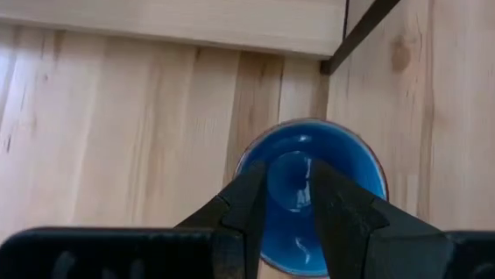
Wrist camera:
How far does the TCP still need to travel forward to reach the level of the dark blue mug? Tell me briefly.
The approach depth from the fingertips to the dark blue mug is about 6 centimeters.
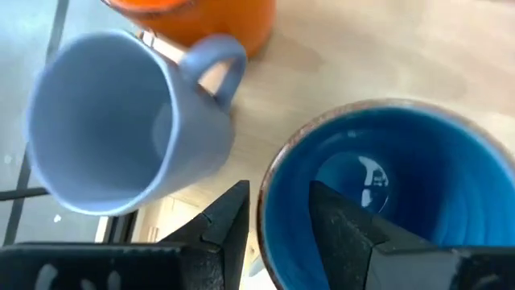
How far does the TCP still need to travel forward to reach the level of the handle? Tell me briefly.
The approach depth from the fingertips to the handle is about 4 centimeters.
